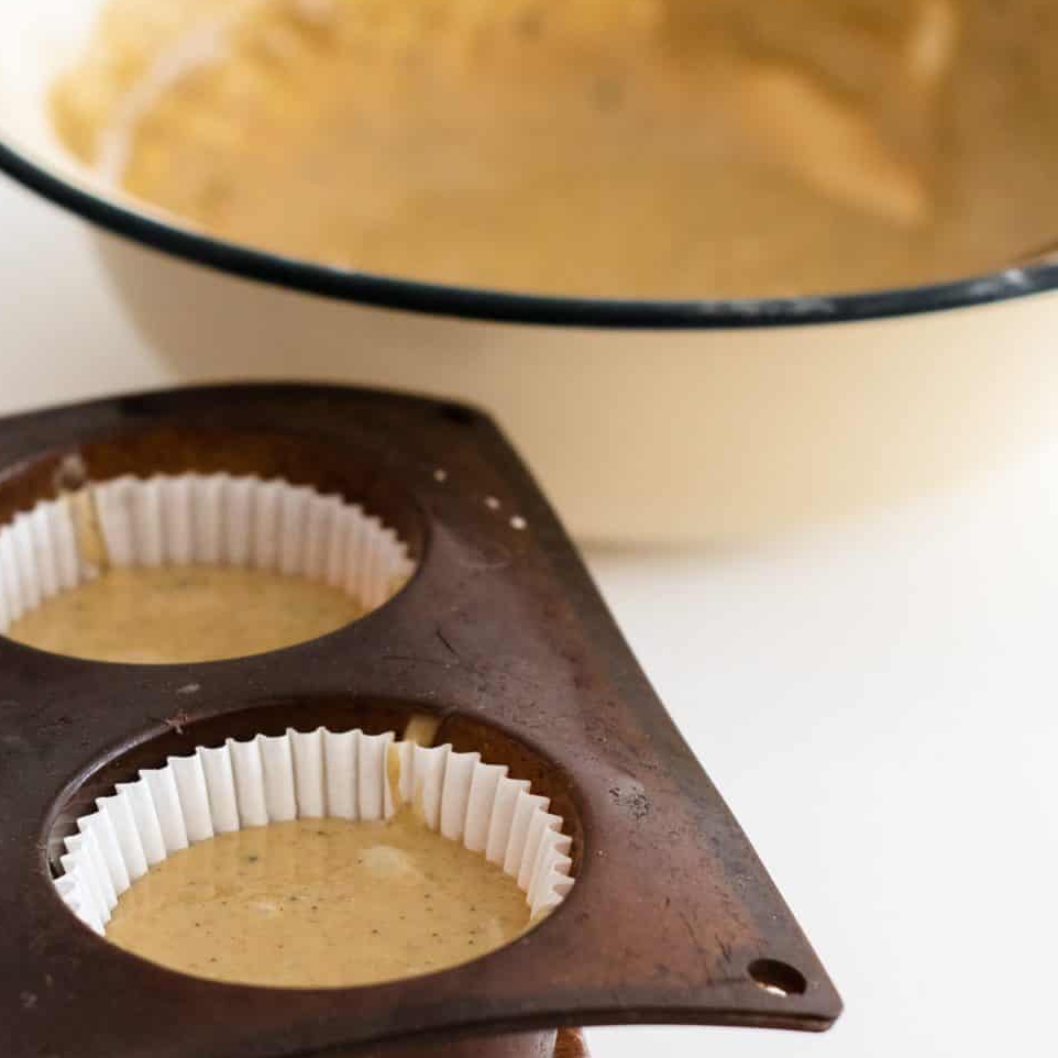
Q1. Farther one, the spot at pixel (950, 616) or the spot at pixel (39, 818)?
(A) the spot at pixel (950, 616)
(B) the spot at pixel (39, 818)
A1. A

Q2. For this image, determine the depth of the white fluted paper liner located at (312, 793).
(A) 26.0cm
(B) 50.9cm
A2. B

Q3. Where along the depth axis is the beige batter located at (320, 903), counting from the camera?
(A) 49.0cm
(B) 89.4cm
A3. A

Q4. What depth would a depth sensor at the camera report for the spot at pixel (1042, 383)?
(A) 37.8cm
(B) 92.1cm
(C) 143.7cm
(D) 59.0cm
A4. D

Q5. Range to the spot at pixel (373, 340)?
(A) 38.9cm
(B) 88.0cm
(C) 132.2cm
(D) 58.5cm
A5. D

